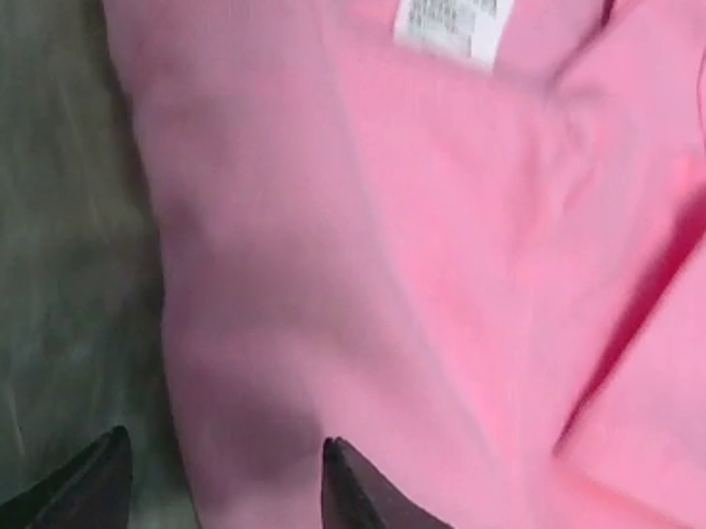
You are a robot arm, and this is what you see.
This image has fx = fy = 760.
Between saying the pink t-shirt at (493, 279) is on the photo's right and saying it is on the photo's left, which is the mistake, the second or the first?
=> the second
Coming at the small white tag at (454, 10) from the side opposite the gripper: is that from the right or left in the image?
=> right
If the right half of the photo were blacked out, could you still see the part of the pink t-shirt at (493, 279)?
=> no
